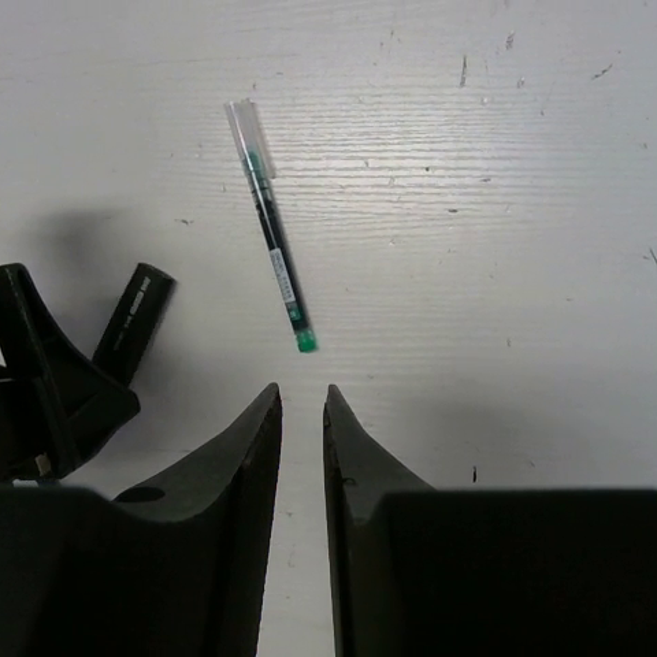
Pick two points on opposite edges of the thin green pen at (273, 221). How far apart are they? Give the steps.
Real span ≈ 14.3 cm
Edges: (238, 101), (312, 350)
Span in the image = √((312 - 238)² + (350 - 101)²) = 260 px
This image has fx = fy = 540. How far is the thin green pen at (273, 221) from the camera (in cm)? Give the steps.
Distance from the camera = focal length · real span / span in the image = 540 · 14.3 / 260 = 29.7 cm
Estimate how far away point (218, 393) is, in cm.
32.0
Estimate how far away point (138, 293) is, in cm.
31.2
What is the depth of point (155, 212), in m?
0.314
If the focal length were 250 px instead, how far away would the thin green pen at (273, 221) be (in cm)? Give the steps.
Distance from the camera = focal length · real span / span in the image = 250 · 14.3 / 260 = 13.8 cm
